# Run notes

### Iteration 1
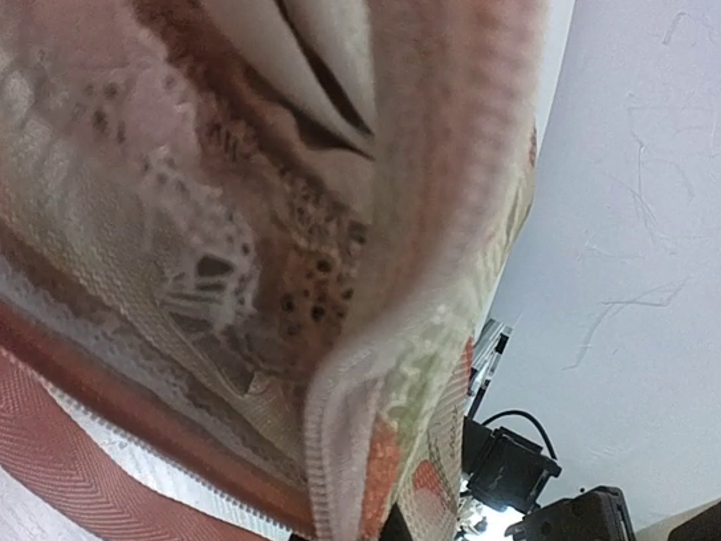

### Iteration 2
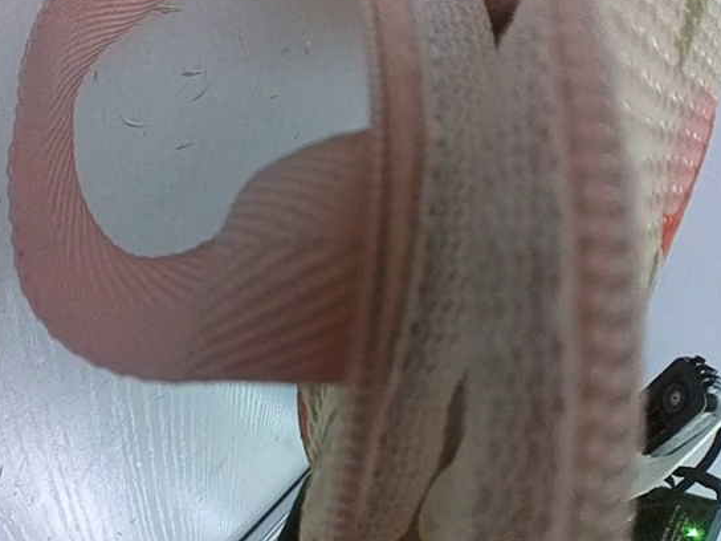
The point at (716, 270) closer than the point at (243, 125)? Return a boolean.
False
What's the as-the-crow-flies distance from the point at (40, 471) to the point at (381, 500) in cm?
10.1 cm
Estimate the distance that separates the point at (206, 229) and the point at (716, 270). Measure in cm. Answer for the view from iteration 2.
61.8 cm
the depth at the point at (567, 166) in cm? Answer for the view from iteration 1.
49.0 cm
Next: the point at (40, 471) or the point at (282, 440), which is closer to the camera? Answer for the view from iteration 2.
The point at (40, 471)
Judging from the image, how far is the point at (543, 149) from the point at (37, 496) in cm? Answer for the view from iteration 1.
55.1 cm
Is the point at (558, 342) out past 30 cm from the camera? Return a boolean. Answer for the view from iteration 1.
True
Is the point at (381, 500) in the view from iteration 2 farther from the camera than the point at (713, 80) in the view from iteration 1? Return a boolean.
False
